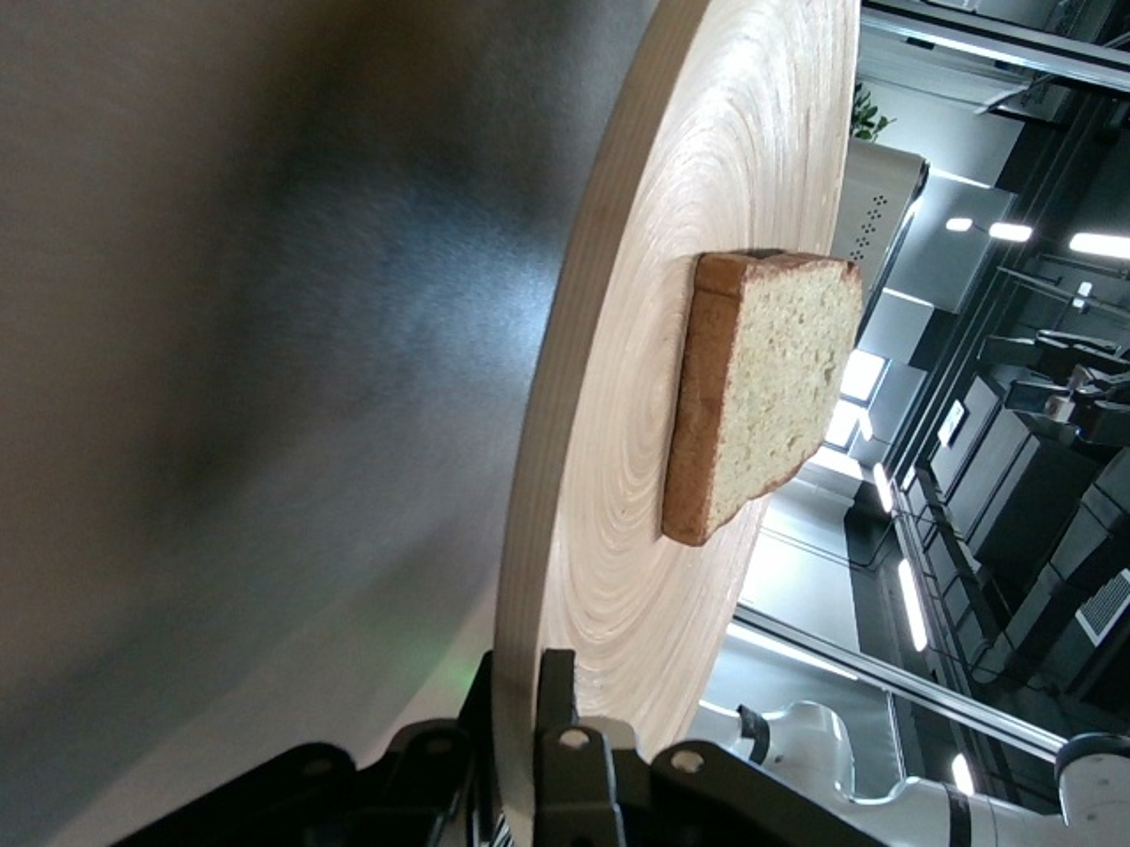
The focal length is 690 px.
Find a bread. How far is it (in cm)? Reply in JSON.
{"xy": [770, 327], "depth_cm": 19.3}
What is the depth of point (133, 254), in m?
0.090
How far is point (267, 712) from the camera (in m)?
0.172
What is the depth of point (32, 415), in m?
0.085
